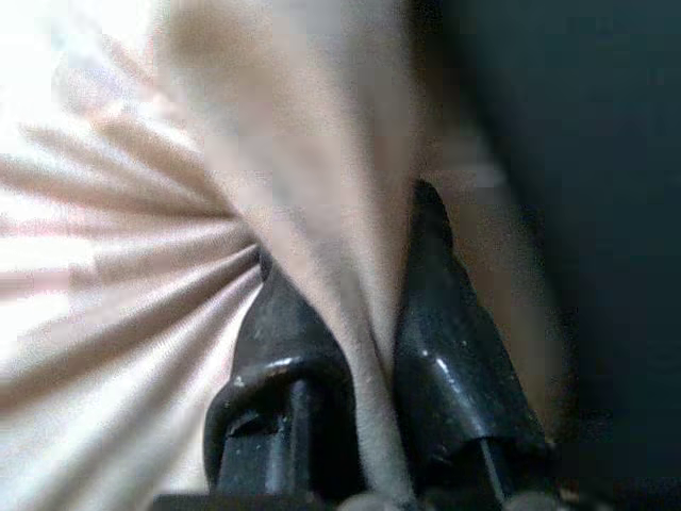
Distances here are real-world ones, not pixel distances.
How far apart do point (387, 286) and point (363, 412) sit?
17 mm

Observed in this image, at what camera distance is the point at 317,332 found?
0.180 feet

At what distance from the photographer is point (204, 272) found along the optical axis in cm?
9.3

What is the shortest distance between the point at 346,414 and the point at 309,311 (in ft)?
0.05

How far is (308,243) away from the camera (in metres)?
0.06

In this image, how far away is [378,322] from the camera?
2.25 inches

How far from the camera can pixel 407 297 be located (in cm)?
5.8

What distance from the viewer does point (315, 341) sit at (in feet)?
0.18

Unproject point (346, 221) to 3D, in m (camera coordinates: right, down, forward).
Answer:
(0.001, -0.004, 0.061)

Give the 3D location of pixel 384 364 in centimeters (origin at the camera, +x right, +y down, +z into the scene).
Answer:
(0.6, 1.5, 5.7)

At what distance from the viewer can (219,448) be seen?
0.06 m

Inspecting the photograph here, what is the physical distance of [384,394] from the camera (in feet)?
0.18

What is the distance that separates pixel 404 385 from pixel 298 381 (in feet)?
0.04

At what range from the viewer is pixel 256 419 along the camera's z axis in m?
0.06

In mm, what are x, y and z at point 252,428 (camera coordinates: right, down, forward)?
(-11, 23, 56)
